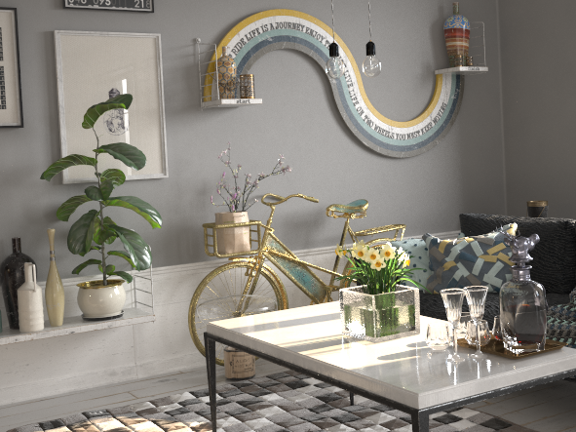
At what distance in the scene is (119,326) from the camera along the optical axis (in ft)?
14.8

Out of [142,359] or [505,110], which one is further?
[505,110]

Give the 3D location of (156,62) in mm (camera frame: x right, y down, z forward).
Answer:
(-729, -852, 4828)

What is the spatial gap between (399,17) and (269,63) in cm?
105

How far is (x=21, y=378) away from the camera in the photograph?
15.0 ft

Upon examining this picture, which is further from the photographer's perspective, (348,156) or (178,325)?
(348,156)

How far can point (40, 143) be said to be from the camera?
180 inches

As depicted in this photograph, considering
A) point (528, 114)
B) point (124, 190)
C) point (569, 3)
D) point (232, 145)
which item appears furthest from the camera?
point (528, 114)

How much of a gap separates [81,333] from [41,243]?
53cm

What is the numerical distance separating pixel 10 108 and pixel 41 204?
51 centimetres

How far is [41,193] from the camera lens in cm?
458

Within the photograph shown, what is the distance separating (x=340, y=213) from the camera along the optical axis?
5498 millimetres

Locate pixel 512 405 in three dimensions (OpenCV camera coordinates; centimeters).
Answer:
(103, 86, 392)

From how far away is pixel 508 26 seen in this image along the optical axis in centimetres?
601

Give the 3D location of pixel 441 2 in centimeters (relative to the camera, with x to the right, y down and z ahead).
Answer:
(105, -147, 583)

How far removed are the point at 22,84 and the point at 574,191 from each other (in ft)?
11.4

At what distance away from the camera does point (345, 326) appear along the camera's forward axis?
127 inches

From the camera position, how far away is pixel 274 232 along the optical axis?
5.26 m

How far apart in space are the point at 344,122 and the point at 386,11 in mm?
827

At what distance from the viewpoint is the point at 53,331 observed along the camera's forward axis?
4.34m

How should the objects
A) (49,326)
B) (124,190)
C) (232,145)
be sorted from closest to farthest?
(49,326)
(124,190)
(232,145)

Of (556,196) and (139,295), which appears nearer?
(139,295)

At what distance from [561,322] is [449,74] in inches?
102
